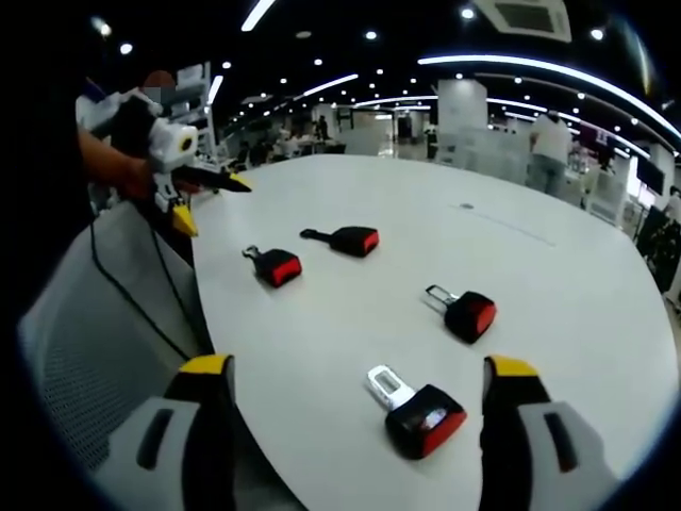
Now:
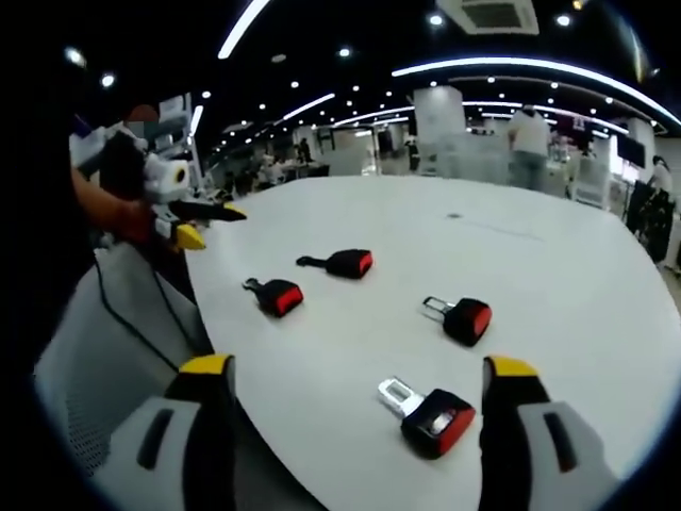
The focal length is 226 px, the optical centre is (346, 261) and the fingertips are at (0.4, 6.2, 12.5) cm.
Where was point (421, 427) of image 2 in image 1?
[406, 425]
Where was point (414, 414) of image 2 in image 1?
[401, 409]
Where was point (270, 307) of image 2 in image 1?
[267, 276]
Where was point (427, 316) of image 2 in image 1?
[428, 305]
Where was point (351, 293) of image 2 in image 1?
[353, 271]
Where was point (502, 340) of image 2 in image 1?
[505, 339]
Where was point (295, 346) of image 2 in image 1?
[287, 321]
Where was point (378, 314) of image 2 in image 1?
[377, 296]
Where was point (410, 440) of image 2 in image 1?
[393, 436]
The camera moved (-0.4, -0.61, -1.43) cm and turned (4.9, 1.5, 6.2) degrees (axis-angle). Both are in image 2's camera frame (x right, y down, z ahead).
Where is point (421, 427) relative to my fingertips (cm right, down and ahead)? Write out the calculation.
Match in image 1: (406, 425)
Lens distortion: too large to triangulate
Estimated depth ≈ 12.3 cm
Right of the camera ≈ 5.4 cm
Down from the camera ≈ 12.0 cm
Offset = (right, down, depth) - fingertips = (5.4, 12.0, 12.3) - (0.4, 6.2, 12.5) = (5.0, 5.8, -0.2) cm
Between the fingers? no
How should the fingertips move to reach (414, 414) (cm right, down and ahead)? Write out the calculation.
Match in image 1: (401, 409)
Lens distortion: too large to triangulate
Estimated depth ≈ 13.7 cm
Right of the camera ≈ 5.1 cm
Down from the camera ≈ 11.7 cm
Offset = (right, down, depth) - fingertips = (5.1, 11.7, 13.7) - (0.4, 6.2, 12.5) = (4.7, 5.5, 1.2) cm
Between the fingers? no
